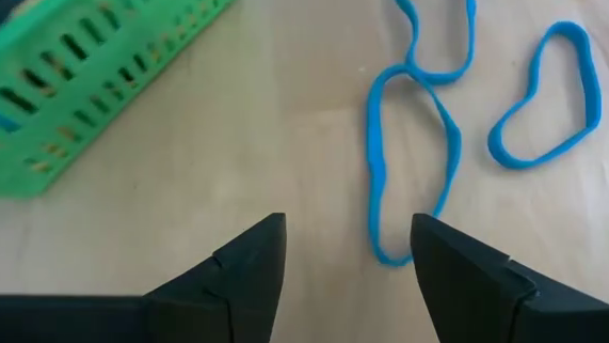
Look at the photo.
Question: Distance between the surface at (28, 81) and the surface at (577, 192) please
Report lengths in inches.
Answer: about 7.3 in

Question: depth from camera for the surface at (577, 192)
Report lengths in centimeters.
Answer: about 12.7 cm

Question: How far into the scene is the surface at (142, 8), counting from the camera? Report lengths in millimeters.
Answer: about 115 mm

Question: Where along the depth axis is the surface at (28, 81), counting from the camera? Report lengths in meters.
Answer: about 0.098 m

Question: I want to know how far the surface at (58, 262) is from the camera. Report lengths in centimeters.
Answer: about 12.4 cm

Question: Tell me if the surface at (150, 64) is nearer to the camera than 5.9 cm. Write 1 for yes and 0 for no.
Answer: 0

